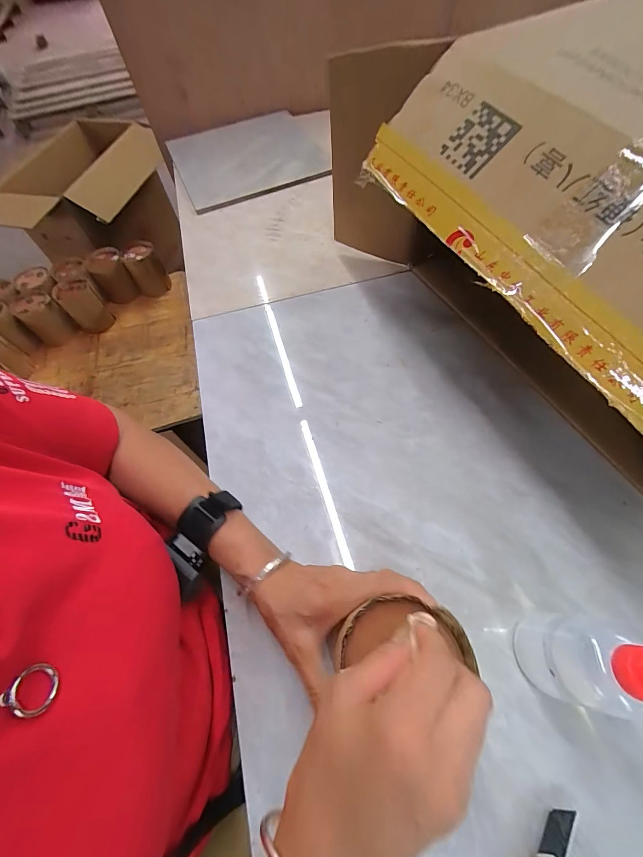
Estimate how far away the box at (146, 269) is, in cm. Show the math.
Edges: (132, 244), (160, 296)
Real size: about 15.8 cm
Apparent size = sqrt((160 - 132)^2 + (296 - 244)^2) = 59 px
Focal length: about 340 px
Distance from the camera = focal length * real size / apparent size = 340 * 15.8 / 59 = 91.1 cm
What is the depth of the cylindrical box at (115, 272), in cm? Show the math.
Edges: (97, 249), (126, 304)
Real size: about 16.6 cm
Apparent size = sqrt((126 - 97)^2 + (304 - 249)^2) = 62 px
Distance from the camera = focal length * real size / apparent size = 340 * 16.6 / 62 = 91.0 cm
